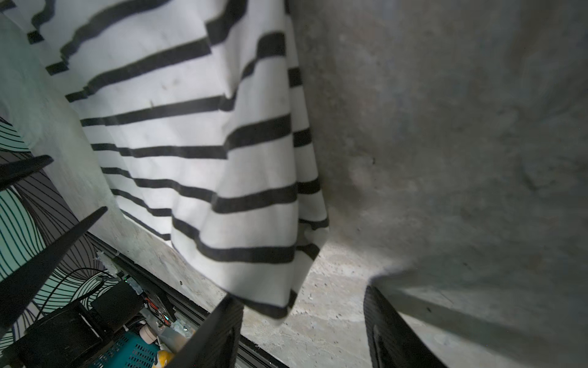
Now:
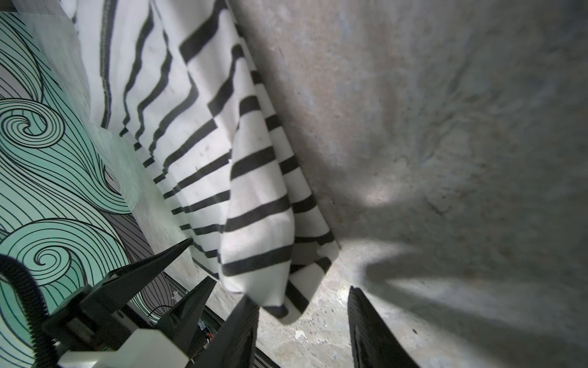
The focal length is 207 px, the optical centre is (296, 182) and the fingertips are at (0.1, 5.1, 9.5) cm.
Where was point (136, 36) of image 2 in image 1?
out of view
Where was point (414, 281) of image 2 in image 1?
[453, 261]
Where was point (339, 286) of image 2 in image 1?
[344, 260]
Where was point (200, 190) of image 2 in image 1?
[152, 133]
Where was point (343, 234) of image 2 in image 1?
[374, 202]
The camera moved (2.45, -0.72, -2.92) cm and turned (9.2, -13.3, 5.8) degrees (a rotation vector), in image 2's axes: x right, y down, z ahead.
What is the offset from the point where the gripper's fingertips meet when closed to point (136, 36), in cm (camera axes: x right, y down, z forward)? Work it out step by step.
In image 1: out of view, so can't triangulate
Depth ≈ 10.2 cm
Right of the camera ≈ -8.0 cm
Down from the camera ≈ -6.7 cm
From the fingertips = (right, down, depth) − fingertips = (-8.0, -6.7, 10.2) − (0.1, 5.1, 9.5) = (-8.1, -11.8, 0.7) cm
Between the fingers? no
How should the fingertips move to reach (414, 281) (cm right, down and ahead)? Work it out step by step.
In image 1: (453, 261)
Lens distortion: small
Corrected for the turn = (453, 261) rotated by (-9.2, 13.3, -5.8) degrees = (581, 305)
Shift in x = 581 − 414 = 167 px
Pixels from centre = 581 − 296 = 285 px
Depth = (focal length × move right − pixels from centre × move ahead) / shift = (207 × 2.45 − 285 × (-2.92)) / 167 = (507.15 − (-832.2)) / 167 = 1339.35 / 167 = 8.0 cm
Right of the camera ≈ 4.6 cm
Down from the camera ≈ 3.6 cm
From the fingertips = (right, down, depth) − fingertips = (4.6, 3.6, 8.0) − (0.1, 5.1, 9.5) = (4.5, -1.5, -1.5) cm
Between the fingers? no
